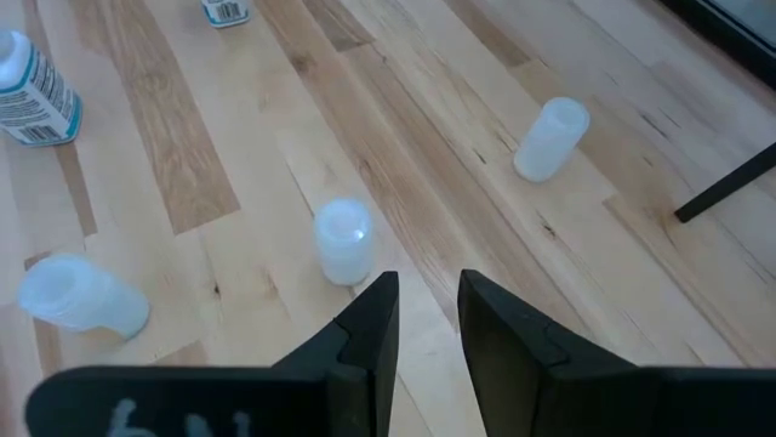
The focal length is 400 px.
### open gripper how much for the small translucent bottle at (x=343, y=220)? Give it in mm.
31 millimeters

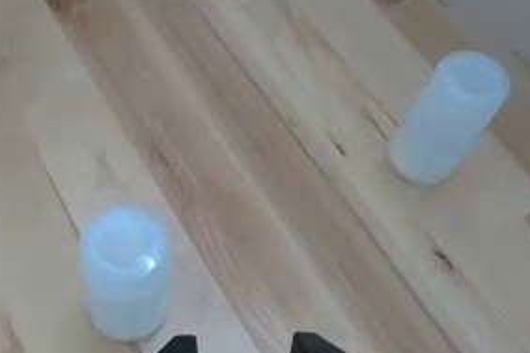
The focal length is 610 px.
### open gripper how much for the small translucent pale bluish-white bottle at (x=125, y=238)? Give it in mm.
30 millimeters

